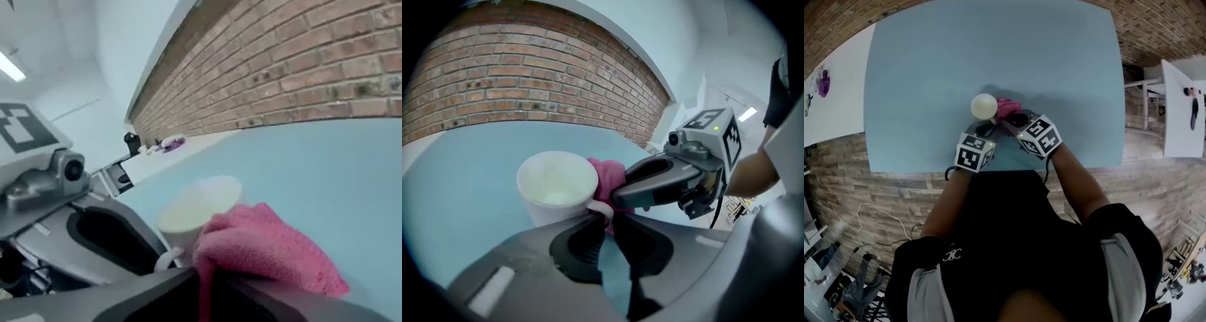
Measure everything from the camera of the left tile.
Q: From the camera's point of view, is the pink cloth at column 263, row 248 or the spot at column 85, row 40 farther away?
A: the spot at column 85, row 40
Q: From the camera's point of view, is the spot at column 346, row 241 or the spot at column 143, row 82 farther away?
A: the spot at column 143, row 82
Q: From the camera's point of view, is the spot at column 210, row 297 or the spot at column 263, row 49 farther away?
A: the spot at column 263, row 49
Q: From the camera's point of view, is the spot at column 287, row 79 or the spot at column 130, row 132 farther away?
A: the spot at column 130, row 132
